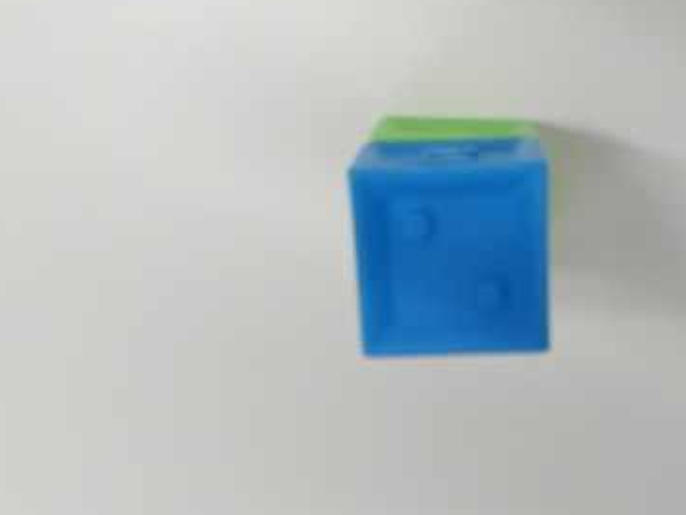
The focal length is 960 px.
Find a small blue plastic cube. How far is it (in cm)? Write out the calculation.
Pixel: (450, 214)
Opposite edges: (357, 249), (545, 243)
Size in the image = √((545 - 357)² + (249 - 243)²) = 188 px
True size ≈ 5.1 cm
Depth = focal length · true size / size in the image = 960 · 5.1 / 188 = 26.0 cm
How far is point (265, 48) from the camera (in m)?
0.350
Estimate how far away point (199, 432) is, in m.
0.391
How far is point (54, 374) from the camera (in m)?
0.385
